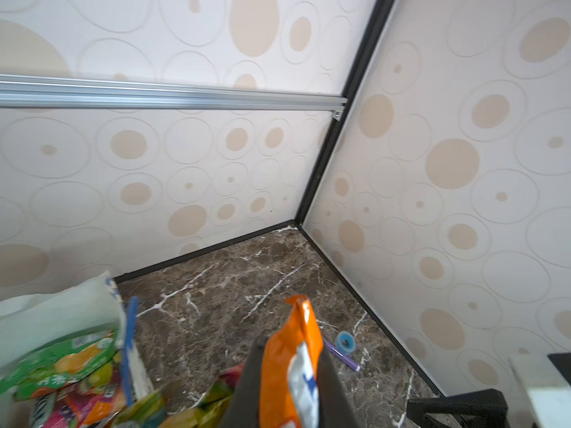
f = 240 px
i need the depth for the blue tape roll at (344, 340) 62cm
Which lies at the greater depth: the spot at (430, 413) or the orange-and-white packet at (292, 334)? the spot at (430, 413)
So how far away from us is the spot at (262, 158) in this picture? 66cm
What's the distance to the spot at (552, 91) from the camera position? 39cm
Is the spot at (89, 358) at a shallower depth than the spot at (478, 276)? yes
